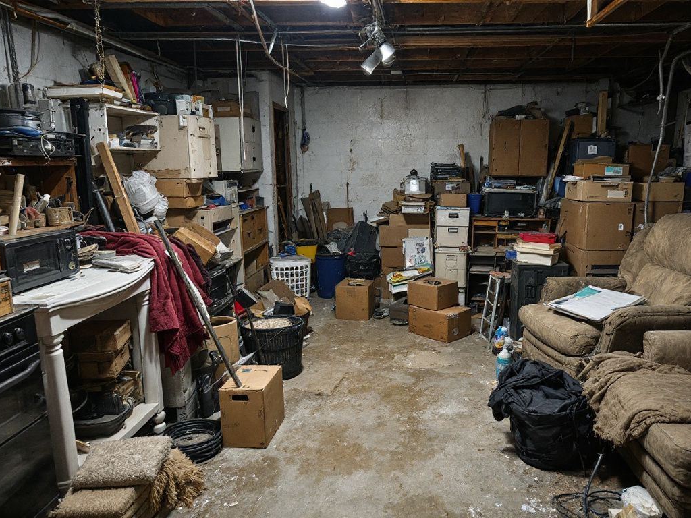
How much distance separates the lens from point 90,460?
2.04 meters

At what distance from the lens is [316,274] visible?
589cm

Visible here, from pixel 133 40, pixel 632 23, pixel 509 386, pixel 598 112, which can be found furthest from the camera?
pixel 598 112

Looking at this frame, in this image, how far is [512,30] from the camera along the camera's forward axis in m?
3.55

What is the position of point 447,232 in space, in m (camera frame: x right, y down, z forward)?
(1.13, -0.29, 5.06)

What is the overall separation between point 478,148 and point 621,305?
3714mm

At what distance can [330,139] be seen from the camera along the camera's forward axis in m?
6.47

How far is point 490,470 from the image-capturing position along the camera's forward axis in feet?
7.80

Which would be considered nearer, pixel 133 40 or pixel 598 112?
pixel 133 40

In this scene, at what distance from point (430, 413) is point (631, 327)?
1330 millimetres

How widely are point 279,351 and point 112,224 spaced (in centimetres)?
141

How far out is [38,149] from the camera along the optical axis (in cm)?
237

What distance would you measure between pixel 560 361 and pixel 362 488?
4.74 ft

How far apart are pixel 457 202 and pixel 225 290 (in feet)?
8.76

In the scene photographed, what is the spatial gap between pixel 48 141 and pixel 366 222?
420 cm

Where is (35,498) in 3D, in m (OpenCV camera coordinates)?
(-1.13, 0.88, 1.80)

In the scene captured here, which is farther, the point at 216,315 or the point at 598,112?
the point at 598,112

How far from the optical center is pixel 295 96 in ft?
20.8

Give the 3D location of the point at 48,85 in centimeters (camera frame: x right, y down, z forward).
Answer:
(-190, -112, 316)

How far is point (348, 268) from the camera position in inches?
219

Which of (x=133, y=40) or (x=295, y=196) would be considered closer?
(x=133, y=40)

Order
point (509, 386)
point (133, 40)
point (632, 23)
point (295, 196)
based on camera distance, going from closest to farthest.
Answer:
point (509, 386) < point (632, 23) < point (133, 40) < point (295, 196)

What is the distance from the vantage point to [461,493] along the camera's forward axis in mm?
2223
